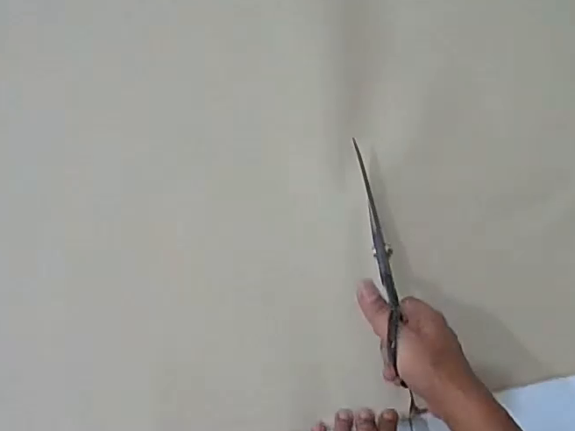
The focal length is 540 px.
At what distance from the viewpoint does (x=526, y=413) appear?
49.4 centimetres

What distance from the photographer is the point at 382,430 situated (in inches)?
18.66

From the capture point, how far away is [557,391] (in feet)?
1.61

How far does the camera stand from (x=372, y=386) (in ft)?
1.67

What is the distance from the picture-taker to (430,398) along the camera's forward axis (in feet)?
1.31

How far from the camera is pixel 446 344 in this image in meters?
0.43

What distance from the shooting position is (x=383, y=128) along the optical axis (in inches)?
22.54
